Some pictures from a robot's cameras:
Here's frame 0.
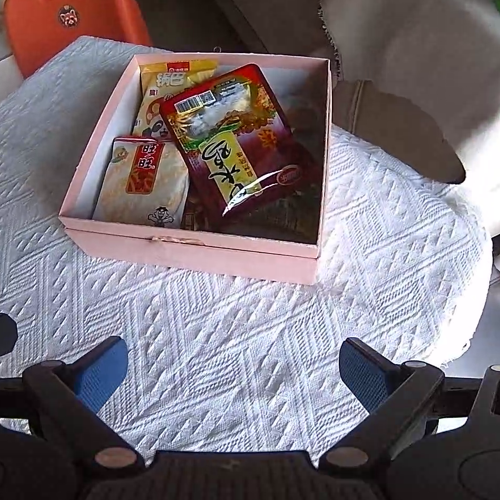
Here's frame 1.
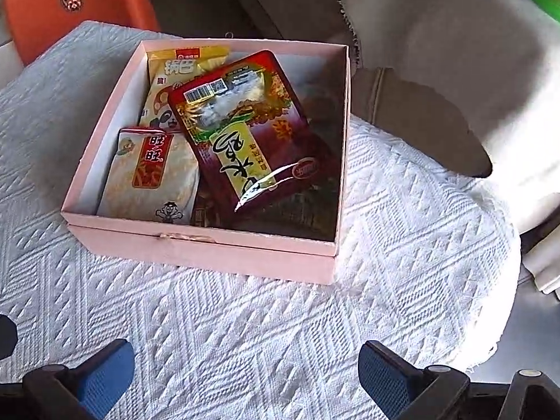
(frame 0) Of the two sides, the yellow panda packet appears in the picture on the left.
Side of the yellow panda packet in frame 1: left.
